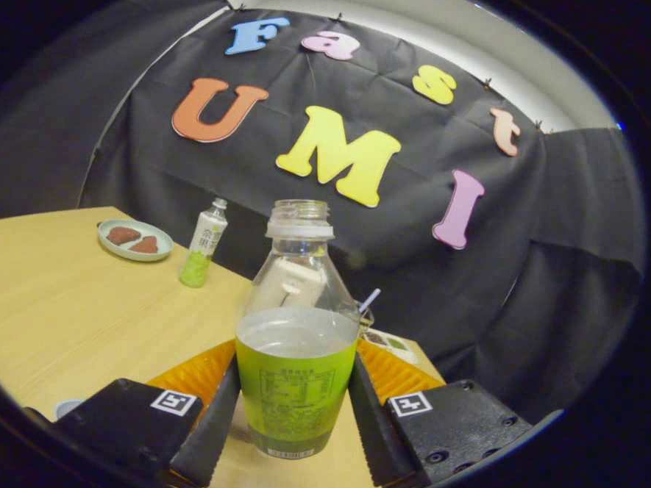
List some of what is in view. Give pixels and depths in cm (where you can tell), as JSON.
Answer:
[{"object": "pale plate", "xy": [135, 240], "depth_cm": 45.9}, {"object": "straw", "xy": [369, 299]}, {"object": "uncapped clear bottle", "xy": [296, 342]}, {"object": "wooden table", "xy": [63, 322]}, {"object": "cup", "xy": [68, 407]}, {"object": "small packet", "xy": [393, 345], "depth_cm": 58.0}]

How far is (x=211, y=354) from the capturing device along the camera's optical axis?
10.6cm

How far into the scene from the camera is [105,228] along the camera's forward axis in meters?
0.400

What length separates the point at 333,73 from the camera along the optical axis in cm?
63.9

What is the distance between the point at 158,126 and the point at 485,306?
1.509 m

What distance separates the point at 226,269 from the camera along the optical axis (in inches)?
27.10

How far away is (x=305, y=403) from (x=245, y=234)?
647 millimetres

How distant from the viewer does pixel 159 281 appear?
40.8 cm

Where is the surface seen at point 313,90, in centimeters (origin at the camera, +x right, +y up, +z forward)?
(-2.1, 60.2, 64.6)

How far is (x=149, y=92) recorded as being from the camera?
52.1 centimetres

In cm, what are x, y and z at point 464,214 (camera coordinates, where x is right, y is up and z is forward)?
(51.8, 12.1, 76.1)

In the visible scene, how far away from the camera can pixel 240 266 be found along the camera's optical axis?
0.693 meters

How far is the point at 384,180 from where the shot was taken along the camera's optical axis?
72.2 cm

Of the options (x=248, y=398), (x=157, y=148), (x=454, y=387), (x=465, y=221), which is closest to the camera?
(x=454, y=387)

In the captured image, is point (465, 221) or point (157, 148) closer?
point (157, 148)

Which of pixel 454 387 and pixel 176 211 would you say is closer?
pixel 454 387

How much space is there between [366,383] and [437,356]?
39.50 inches

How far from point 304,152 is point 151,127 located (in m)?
0.576
